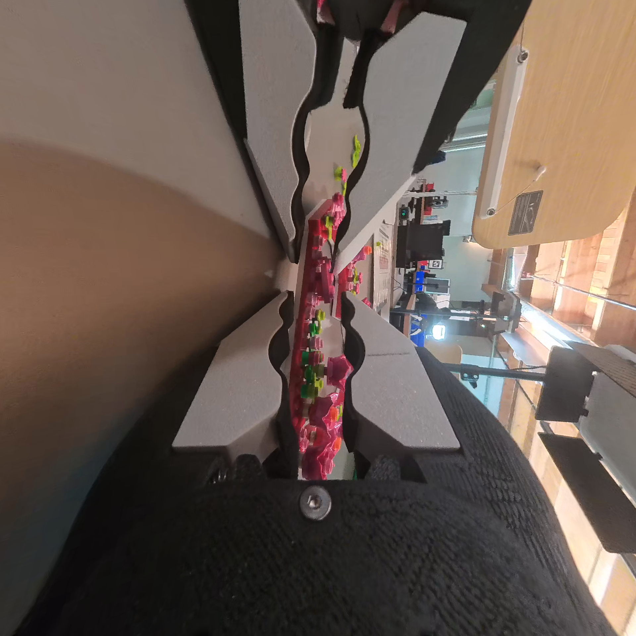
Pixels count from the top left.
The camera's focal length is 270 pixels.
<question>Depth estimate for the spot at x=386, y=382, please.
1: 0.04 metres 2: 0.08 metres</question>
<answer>2: 0.08 metres</answer>
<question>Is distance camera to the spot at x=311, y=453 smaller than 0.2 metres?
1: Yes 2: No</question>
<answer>1: Yes</answer>
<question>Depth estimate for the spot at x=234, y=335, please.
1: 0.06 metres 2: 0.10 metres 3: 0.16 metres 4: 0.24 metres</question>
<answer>2: 0.10 metres</answer>
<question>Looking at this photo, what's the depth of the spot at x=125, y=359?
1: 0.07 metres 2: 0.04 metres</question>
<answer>1: 0.07 metres</answer>
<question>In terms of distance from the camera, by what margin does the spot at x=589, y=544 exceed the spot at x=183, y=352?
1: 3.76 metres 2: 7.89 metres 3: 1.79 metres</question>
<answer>1: 3.76 metres</answer>
